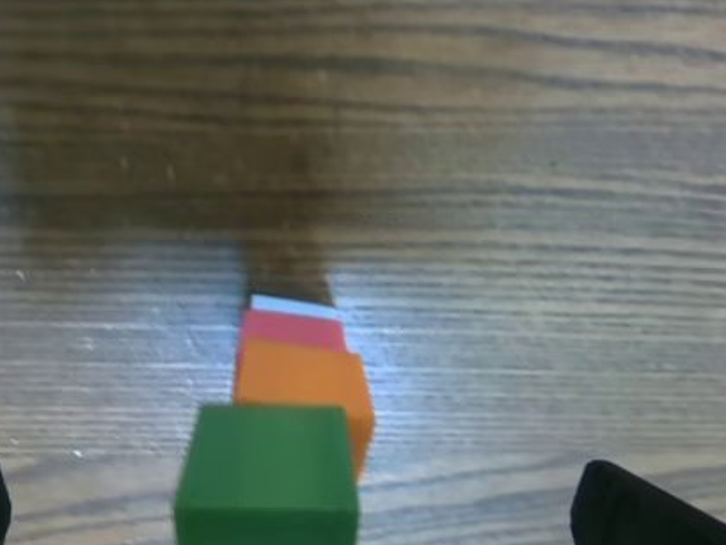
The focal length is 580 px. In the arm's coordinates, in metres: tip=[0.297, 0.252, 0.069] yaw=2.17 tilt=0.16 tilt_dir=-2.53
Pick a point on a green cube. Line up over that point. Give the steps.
Green cube: at (267, 506)
Where the gripper would land: (288, 487)
Error right in the picture ≈ -0.003 m
Error up in the picture ≈ 0.012 m (measured parallel to the ground, though from here the point appears below the landing spot)
Picture right, in the arm's axes = (cos(yaw), sin(yaw)) = (cos(2.17), sin(2.17)) = (-0.564, 0.826)
Picture up, in the arm's axes = (-sin(yaw), cos(yaw)) = (-0.826, -0.564)
Move = error right * picture right + error up * picture up = -0.003 * (-0.564, 0.826) + 0.012 * (-0.826, -0.564) = (-0.008, -0.009) m
Goal = tip + move = (0.297, 0.252) + (-0.008, -0.009) = (0.289, 0.243) m
Distance to move = sqrt((-0.008)^2 + (-0.009)^2) = 0.012 m
Lined up before moving (within 0.02 m)? 0.012 < 0.02, so yes
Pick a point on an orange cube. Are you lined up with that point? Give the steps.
Orange cube: at (316, 391)
Where the gripper would land: (288, 487)
Error right in the picture ≈ 0.005 m
Error up in the picture ≈ 0.011 m
Picture right, in the arm's axes = (cos(yaw), sin(yaw)) = (cos(2.17), sin(2.17)) = (-0.564, 0.826)
Picture up, in the arm's axes = (-sin(yaw), cos(yaw)) = (-0.826, -0.564)
Move = error right * picture right + error up * picture up = 0.005 * (-0.564, 0.826) + 0.011 * (-0.826, -0.564) = (-0.012, -0.002) m
Goal = tip + move = (0.297, 0.252) + (-0.012, -0.002) = (0.285, 0.250) m
Distance to move = sqrt((-0.012)^2 + (-0.002)^2) = 0.012 m
Lined up (within 0.02 m)? 0.012 < 0.02, so yes
